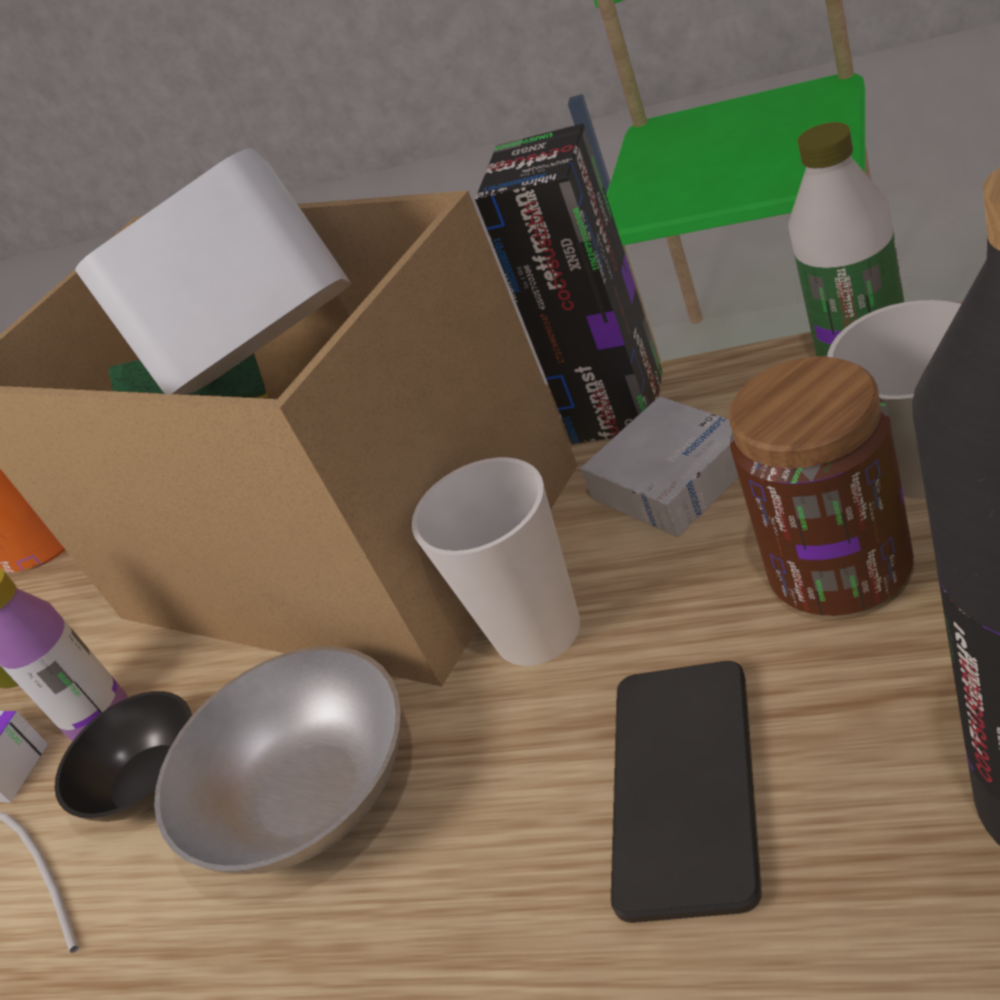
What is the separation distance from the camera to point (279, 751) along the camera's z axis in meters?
0.71

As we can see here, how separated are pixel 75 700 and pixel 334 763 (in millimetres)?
195

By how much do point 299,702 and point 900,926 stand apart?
0.37 m

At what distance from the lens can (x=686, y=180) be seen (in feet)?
6.58

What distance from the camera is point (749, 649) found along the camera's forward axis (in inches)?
25.73

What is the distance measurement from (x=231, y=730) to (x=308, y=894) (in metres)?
0.12

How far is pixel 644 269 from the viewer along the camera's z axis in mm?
2746

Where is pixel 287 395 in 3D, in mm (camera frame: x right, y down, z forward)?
(-106, -52, 586)

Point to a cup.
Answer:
(508,568)

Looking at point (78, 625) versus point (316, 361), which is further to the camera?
point (78, 625)

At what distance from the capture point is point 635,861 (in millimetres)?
570

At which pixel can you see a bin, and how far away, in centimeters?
(213,273), 66.2 centimeters

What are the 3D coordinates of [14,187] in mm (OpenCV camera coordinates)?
(-1703, -1096, 4123)

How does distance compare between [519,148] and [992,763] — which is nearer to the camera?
[992,763]

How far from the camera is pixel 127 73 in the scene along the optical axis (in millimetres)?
3713

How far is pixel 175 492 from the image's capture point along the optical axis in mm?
695

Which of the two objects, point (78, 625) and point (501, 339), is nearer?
point (501, 339)

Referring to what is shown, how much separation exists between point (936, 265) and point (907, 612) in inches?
75.96

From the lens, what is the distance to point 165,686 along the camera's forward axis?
803 mm
